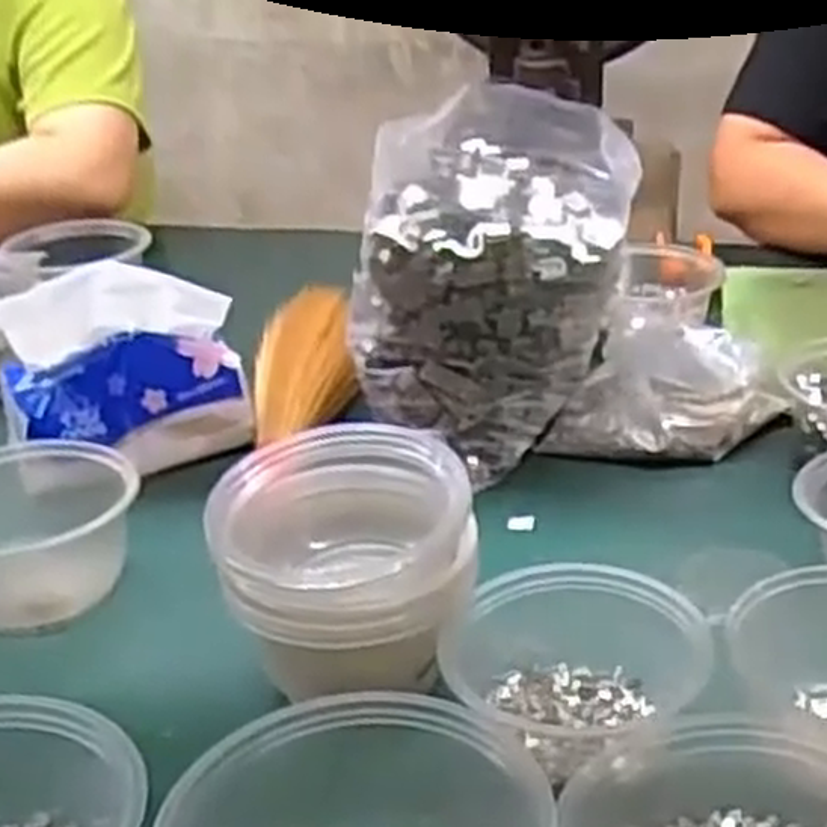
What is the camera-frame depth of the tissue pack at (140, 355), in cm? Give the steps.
Edge pixels: (0, 376), (246, 378)
Actual span across the line of sight ≈ 15.3 cm
Span in pixels = √((246 - 0)² + (378 - 376)²) = 246 px
Focal length ≈ 1210 px
Depth = focal length × actual span / span in pixels = 1210 × 15.3 / 246 = 75.3 cm
